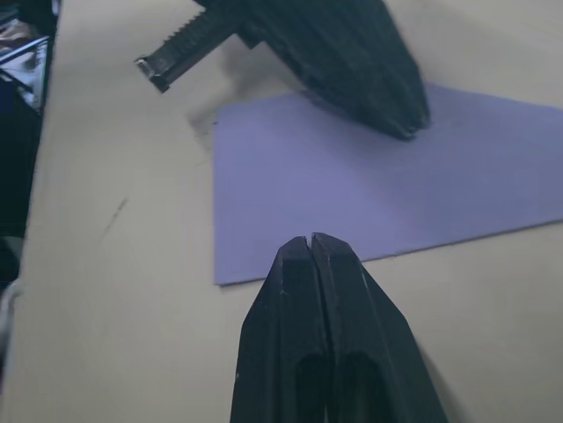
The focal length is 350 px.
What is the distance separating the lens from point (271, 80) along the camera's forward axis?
150 millimetres

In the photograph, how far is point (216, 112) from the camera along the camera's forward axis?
0.148m

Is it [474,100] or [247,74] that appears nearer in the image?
[474,100]

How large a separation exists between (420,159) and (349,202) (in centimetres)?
2.7

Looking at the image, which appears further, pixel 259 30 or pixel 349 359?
pixel 259 30

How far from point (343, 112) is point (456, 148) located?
0.136ft

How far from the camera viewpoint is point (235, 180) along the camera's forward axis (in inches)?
4.99

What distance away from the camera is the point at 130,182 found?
0.459ft

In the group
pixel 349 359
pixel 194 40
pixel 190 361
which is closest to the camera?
pixel 349 359

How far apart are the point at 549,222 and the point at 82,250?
0.506 feet

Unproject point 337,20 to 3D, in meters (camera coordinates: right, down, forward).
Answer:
(0.017, -0.057, 0.103)

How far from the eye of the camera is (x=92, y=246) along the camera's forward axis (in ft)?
0.421

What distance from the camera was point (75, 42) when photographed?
216 millimetres

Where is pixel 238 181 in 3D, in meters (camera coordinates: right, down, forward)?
(-0.016, -0.010, 0.126)

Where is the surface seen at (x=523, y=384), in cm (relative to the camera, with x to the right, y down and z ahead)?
(5.5, 4.0, 7.7)

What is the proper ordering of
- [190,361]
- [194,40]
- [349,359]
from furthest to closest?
[194,40], [190,361], [349,359]

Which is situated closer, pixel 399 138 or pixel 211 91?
pixel 399 138

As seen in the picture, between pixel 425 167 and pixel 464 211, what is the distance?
1.9 cm

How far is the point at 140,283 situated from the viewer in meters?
0.115

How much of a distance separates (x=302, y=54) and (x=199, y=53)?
4.3cm

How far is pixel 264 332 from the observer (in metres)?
0.063

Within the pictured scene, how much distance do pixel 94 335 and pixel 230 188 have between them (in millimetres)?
65

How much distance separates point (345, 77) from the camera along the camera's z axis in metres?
0.112
